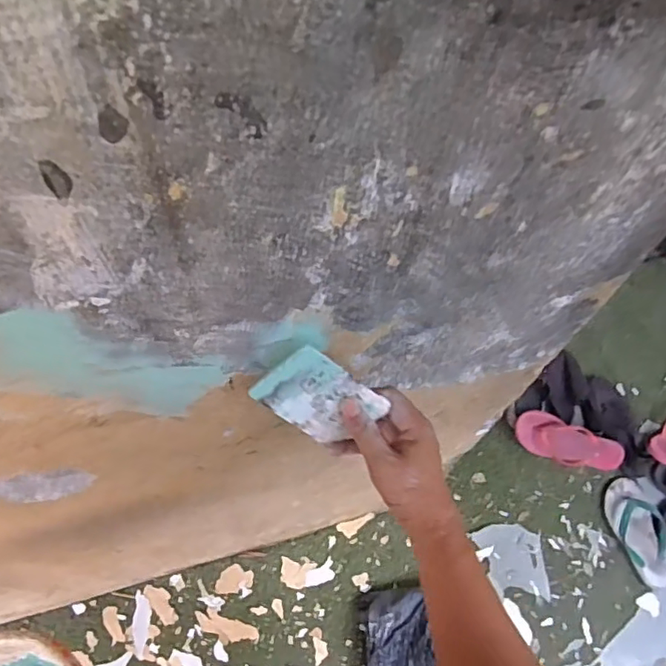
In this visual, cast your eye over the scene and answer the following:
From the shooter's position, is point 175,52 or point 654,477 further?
point 654,477

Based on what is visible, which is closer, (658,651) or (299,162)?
(299,162)

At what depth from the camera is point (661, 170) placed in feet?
1.595

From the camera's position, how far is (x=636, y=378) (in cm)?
162.1

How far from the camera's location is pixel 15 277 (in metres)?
0.335

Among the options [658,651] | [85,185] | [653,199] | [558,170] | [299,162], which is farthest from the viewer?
[658,651]

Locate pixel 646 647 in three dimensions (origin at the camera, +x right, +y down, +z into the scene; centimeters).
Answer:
(69.5, 71.0, 128.5)

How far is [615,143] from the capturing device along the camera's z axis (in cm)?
43.5

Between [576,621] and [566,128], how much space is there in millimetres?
1239

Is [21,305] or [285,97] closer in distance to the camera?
[285,97]

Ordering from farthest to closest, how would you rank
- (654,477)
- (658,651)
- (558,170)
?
(654,477) > (658,651) > (558,170)

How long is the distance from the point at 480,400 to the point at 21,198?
0.684 m

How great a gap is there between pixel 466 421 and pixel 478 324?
0.342 meters

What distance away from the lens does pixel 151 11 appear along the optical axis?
251 millimetres

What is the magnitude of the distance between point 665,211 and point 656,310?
134.1 cm

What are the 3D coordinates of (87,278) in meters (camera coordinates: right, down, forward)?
(-0.151, -0.030, 0.358)

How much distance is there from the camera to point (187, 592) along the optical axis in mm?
1255

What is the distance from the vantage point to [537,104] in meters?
0.375

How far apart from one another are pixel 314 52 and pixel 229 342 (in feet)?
0.796

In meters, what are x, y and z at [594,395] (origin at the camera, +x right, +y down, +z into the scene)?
(0.634, 0.174, 1.530)

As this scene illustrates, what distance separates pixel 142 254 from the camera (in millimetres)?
359

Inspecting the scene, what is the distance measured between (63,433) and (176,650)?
94.4 centimetres

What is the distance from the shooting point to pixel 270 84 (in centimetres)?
29.7
